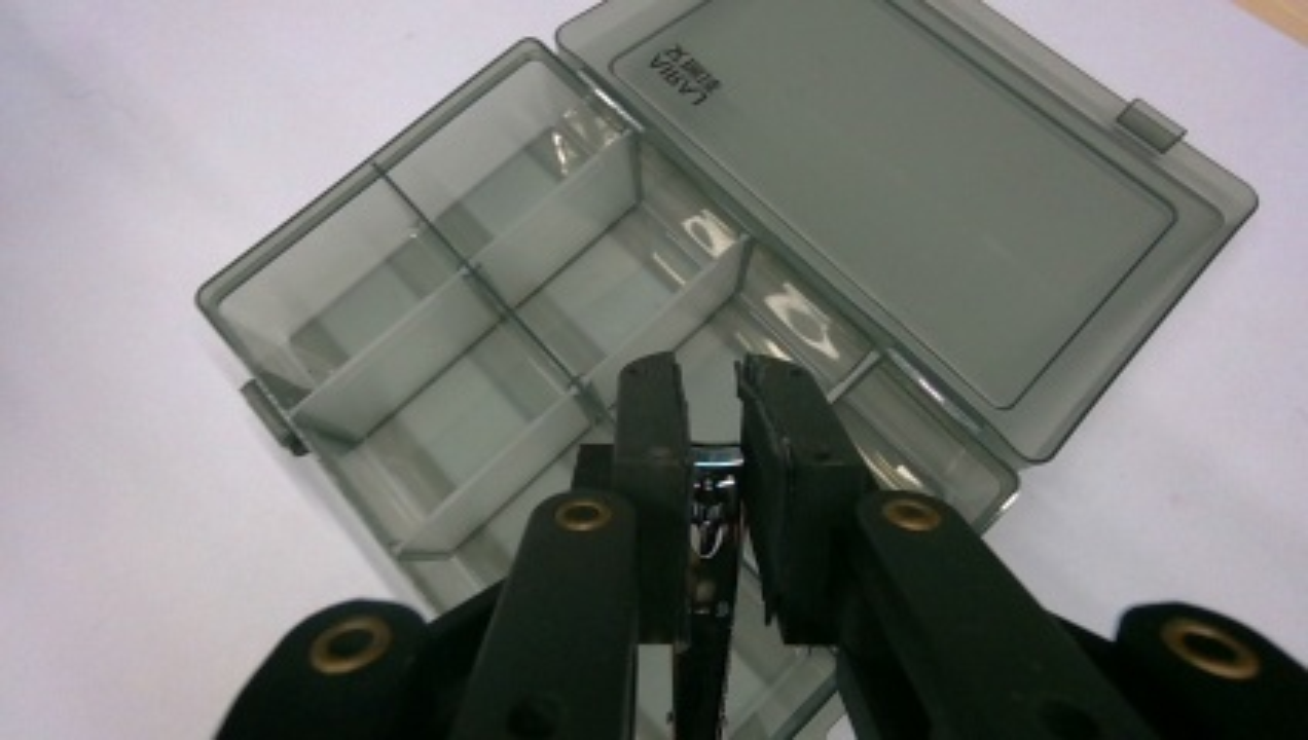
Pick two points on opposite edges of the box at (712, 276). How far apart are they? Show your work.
True size ≈ 32.0 cm
Edges: (234, 350), (1250, 194)
Size in pixels = √((1250 − 234)² + (350 − 194)²) = 1028 px
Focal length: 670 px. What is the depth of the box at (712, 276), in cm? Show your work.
Depth = focal length × true size ÷ size in pixels = 670 × 32.0 ÷ 1028 = 20.9 cm
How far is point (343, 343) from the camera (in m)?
0.228
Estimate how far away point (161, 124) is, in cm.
25.6
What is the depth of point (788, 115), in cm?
23.8
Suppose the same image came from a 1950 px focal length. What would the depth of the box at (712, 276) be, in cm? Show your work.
Depth = focal length × true size ÷ size in pixels = 1950 × 32.0 ÷ 1028 = 60.7 cm
